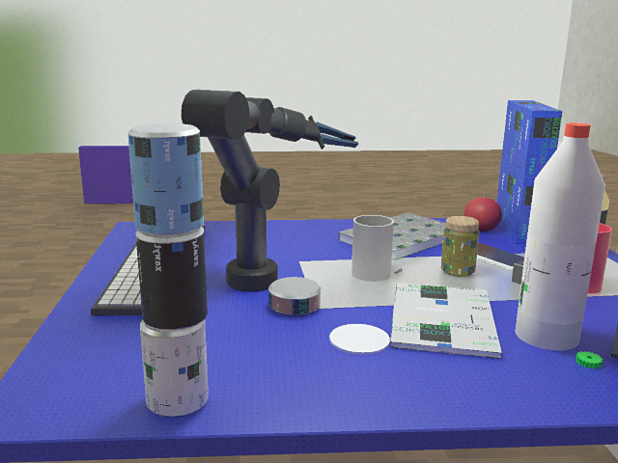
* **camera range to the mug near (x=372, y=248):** 1.08m
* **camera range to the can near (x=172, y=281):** 0.65m
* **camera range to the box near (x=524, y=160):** 1.27m
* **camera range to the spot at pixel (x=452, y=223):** 1.10m
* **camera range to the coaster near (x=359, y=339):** 0.89m
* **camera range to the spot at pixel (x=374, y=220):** 1.14m
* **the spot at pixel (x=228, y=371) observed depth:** 0.80m
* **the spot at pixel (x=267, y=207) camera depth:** 1.02m
